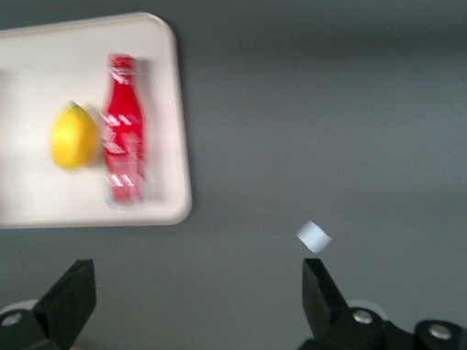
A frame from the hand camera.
Seen from the camera, the bottle lies at a depth of 42.1 cm.
The bottle measures 4.8 cm across.
Taking its longest dimension, the bottle measures about 19.0 cm.
The bottle at 122,134 and the tray at 34,70 sit about 16.4 cm from each other.
